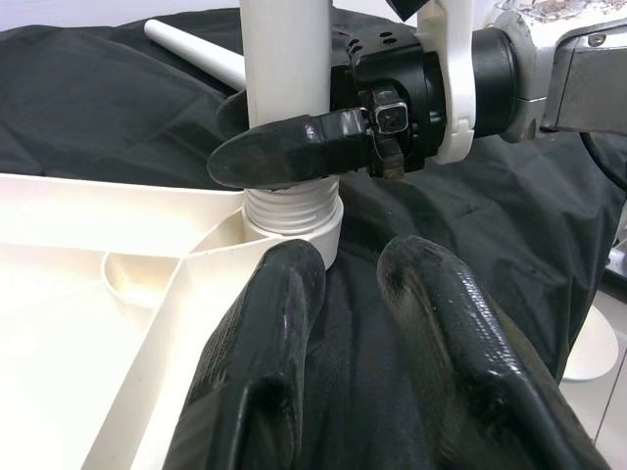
Query: Work out how far the spot at 582,298 is from the spot at 267,186. Give it in cm.
Result: 21.0 cm
Query: I'm checking: the spot at 582,298 further than 10 cm from the camera?
Result: yep
Query: Give me the range from the camera to the spot at 51,124. Give it in cm.
Result: 35.2 cm
Query: I'm wondering how far the spot at 297,265 is from the spot at 571,51. Give it in cm.
Result: 14.5 cm
Query: How far off is the spot at 259,60 from whoever took this picture? Give it in cm.
Result: 16.0 cm
